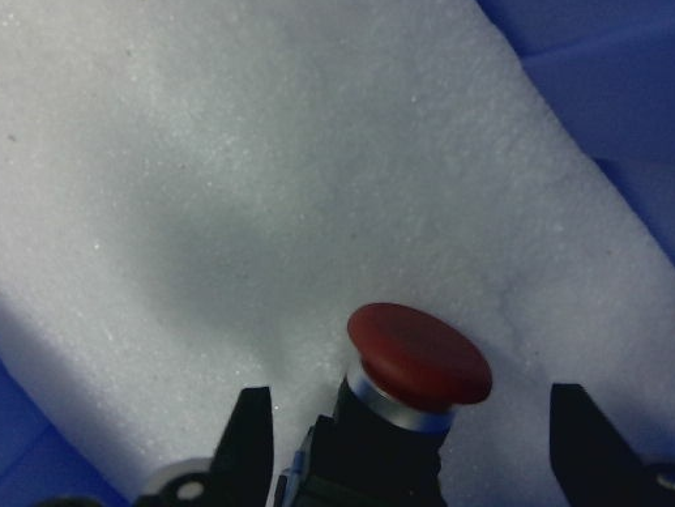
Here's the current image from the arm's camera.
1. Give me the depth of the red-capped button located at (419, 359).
14.2 cm
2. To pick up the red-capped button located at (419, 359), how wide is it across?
3.8 cm
